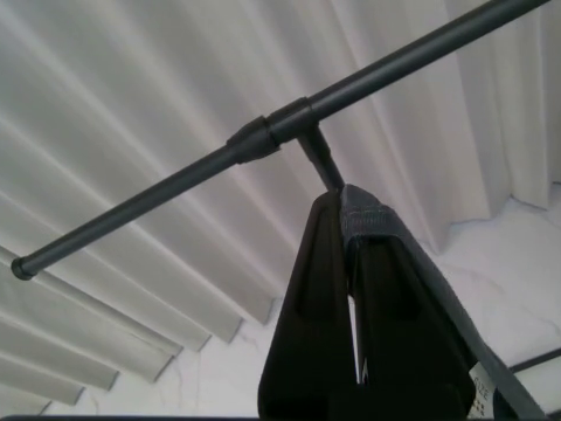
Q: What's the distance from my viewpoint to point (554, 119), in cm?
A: about 109.8 centimetres
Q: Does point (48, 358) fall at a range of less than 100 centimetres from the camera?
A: no
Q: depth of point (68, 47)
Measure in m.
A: about 0.842 metres
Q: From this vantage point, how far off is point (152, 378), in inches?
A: about 66.5 inches
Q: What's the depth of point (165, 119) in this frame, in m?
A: about 0.988 metres
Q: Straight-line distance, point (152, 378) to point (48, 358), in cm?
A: about 41.3 centimetres
